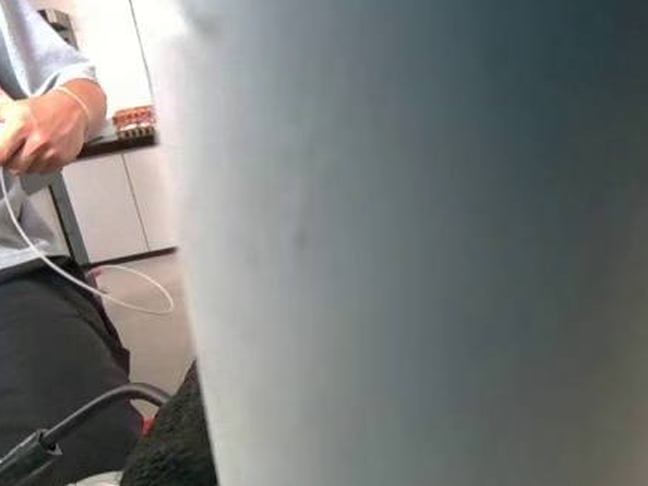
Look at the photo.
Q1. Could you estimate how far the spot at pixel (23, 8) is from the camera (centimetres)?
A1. 98.3 centimetres

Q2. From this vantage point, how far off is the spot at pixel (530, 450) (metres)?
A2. 0.054 metres

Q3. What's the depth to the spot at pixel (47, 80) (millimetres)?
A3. 973 millimetres

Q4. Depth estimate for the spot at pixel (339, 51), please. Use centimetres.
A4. 4.7 centimetres

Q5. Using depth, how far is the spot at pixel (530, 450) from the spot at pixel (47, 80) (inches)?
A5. 41.8 inches

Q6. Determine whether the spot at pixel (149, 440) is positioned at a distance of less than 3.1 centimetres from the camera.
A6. No

